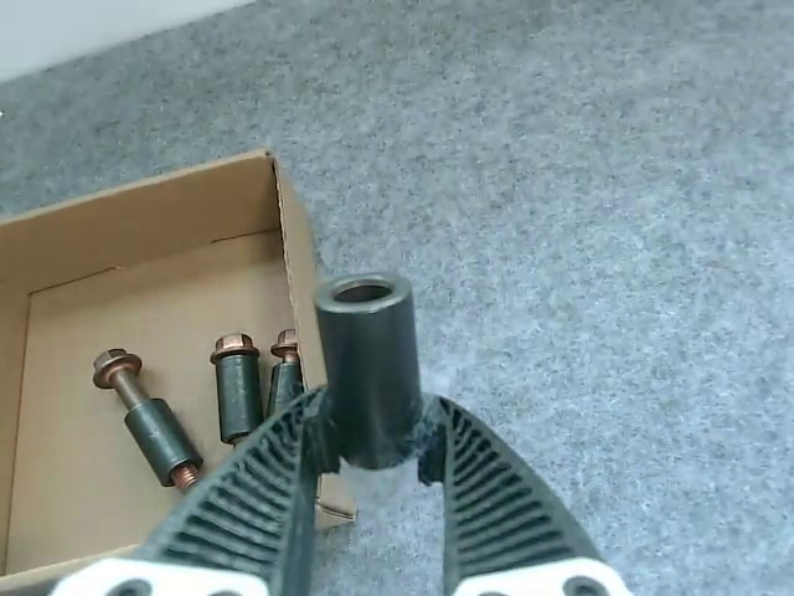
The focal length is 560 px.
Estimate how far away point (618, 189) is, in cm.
26.0
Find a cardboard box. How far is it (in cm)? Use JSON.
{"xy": [153, 267], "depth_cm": 27.8}
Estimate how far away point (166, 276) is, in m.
0.275
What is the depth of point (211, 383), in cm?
24.8
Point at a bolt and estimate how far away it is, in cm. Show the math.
Pixel: (285, 348)
Edges: (284, 329), (284, 361)
Size in the image = 361 − 329 = 32 px
Actual size ≈ 1.4 cm
Depth = focal length × actual size ÷ size in the image = 560 × 1.4 ÷ 32 = 24.5 cm
